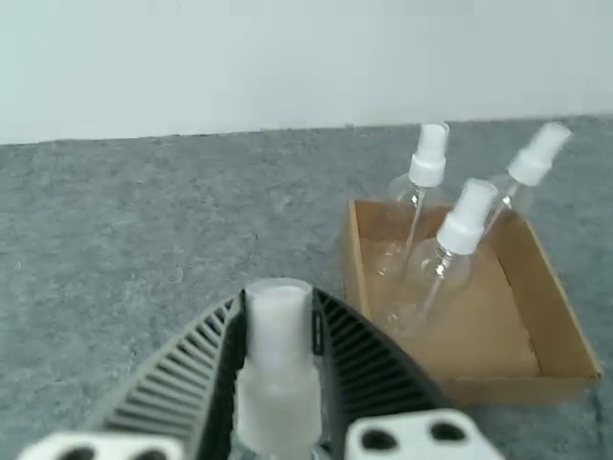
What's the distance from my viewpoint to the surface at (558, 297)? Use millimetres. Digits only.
314

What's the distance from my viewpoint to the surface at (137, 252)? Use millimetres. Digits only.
365

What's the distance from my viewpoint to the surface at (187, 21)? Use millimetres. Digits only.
384

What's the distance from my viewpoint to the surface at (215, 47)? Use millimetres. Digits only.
407

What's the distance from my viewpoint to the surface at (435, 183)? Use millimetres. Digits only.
293

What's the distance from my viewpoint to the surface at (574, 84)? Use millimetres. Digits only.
534

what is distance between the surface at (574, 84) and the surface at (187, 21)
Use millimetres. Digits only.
462

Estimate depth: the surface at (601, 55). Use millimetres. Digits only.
508

